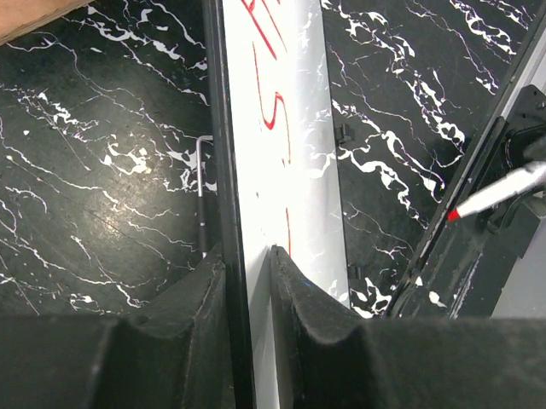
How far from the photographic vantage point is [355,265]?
1.379ft

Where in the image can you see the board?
(284, 128)

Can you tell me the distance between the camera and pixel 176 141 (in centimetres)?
36.4

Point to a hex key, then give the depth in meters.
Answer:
(201,187), 0.368 meters

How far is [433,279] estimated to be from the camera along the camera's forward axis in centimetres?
45.4

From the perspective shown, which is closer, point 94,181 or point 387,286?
point 94,181

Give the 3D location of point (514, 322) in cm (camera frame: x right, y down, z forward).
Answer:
(2.2, 1.1, 3.5)

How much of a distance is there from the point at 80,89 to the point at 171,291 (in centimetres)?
31.9

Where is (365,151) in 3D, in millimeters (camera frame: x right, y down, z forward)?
(107, -62, 434)

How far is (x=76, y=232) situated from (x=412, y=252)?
0.367m

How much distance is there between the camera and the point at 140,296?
0.343 meters

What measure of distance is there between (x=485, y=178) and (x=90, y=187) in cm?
46.7

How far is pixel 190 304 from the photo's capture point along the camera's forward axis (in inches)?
3.27

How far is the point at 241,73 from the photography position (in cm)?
13.6

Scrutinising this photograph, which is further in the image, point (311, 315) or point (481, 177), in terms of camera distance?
point (481, 177)

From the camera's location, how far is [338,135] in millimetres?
421

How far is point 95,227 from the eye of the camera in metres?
0.335

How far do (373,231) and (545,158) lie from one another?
0.252 m

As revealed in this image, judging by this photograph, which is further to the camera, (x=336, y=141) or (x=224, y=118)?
(x=336, y=141)
